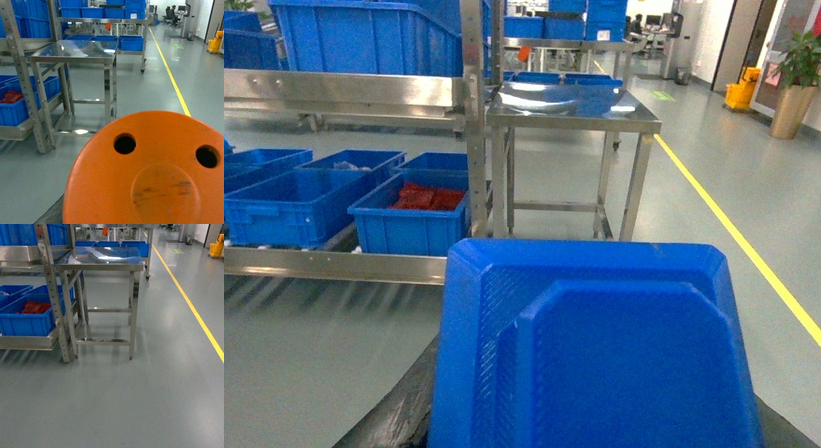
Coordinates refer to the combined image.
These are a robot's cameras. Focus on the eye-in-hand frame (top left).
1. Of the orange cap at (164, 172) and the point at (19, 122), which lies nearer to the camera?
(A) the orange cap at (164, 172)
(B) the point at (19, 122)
(A)
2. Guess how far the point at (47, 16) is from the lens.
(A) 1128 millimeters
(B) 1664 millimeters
(B)
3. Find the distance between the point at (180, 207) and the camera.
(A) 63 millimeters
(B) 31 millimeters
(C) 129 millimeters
(A)
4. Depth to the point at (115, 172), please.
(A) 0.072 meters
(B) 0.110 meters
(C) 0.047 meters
(A)
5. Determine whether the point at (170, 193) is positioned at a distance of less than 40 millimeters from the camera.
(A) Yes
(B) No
(B)
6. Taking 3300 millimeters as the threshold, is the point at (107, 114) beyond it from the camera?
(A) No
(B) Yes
(A)
